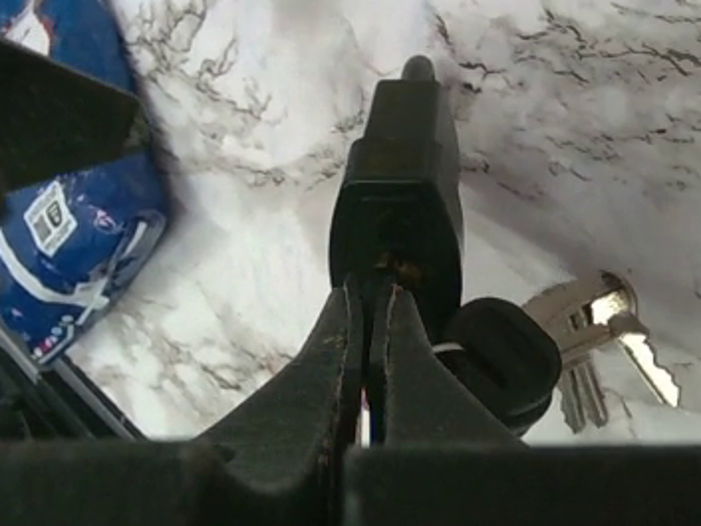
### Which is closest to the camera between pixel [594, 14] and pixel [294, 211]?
pixel [594, 14]

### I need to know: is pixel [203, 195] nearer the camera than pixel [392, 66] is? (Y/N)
N

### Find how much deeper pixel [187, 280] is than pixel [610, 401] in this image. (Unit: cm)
15.5

